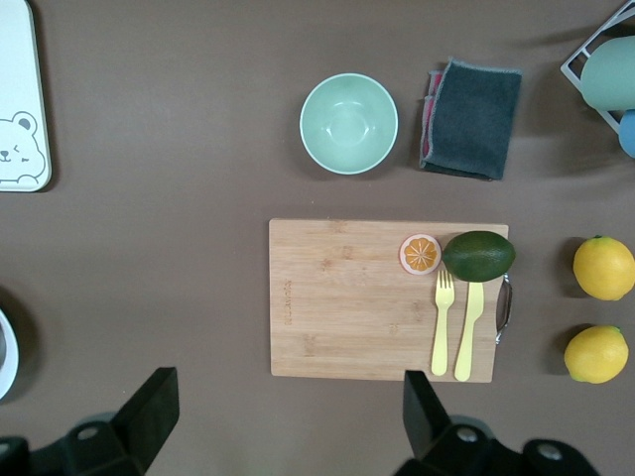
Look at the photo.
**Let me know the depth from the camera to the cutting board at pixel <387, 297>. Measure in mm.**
That's 554 mm.

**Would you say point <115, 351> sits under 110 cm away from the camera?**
yes

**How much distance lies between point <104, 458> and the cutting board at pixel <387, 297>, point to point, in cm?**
That's roughly 48.5 cm.

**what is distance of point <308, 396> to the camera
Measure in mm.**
600 mm from the camera.

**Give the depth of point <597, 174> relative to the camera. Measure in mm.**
Depth: 520 mm.

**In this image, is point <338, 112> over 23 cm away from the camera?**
yes

